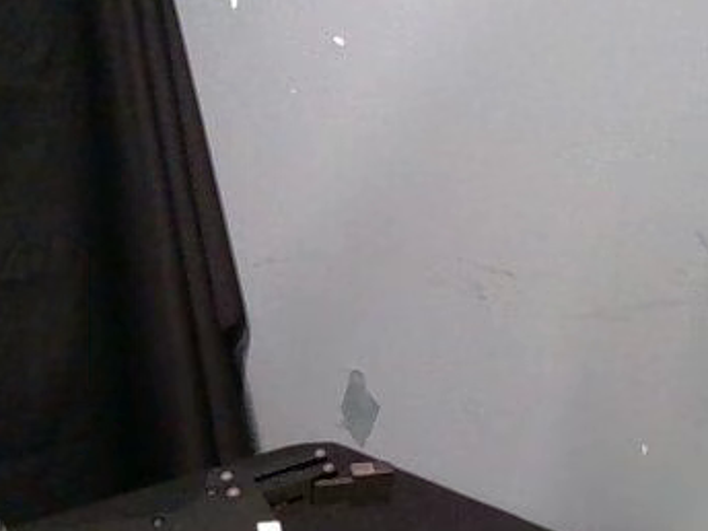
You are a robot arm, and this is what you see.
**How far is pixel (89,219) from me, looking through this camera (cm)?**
88.1 cm.

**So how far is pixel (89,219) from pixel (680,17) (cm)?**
64.1 cm.

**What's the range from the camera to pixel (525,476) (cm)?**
57.2 cm.

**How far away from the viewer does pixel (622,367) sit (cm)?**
48.8 cm.

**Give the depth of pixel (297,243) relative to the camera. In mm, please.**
794 mm.

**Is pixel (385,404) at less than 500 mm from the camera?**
No.

